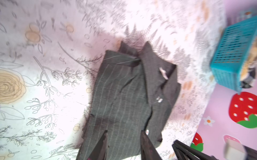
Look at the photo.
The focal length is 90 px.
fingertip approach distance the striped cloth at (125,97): 76 mm.
